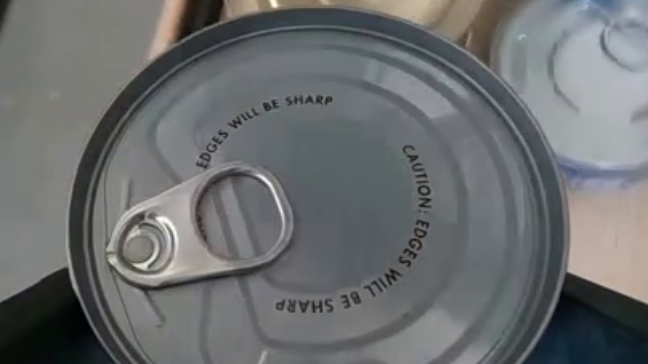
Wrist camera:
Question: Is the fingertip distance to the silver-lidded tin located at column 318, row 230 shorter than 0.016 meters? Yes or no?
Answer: No

